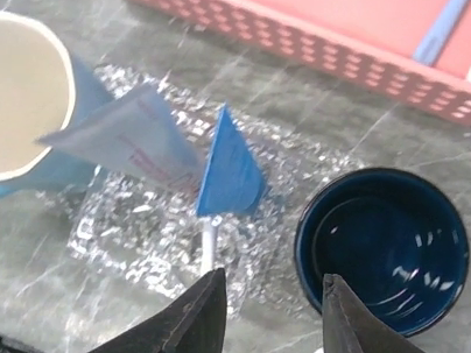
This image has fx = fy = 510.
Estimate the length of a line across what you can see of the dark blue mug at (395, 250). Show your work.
True span ~ 8.9 cm
Endpoints: (298, 222), (466, 271)
Span in the image = sqrt((466 - 298)**2 + (271 - 222)**2) = 175 px
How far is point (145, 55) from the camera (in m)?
0.360
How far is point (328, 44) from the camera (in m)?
0.289
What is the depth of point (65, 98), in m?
0.289
